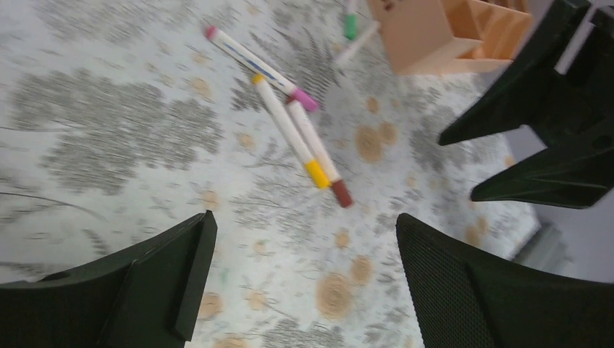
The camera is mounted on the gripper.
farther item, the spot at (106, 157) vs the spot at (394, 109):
the spot at (394, 109)
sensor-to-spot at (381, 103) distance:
15.6 inches
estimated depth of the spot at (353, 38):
15.5 inches
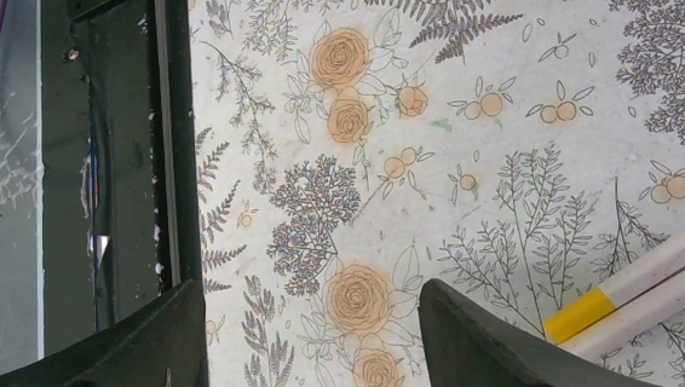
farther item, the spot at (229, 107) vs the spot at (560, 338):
the spot at (229, 107)
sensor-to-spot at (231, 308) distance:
12.9 inches
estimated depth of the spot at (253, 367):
12.4 inches
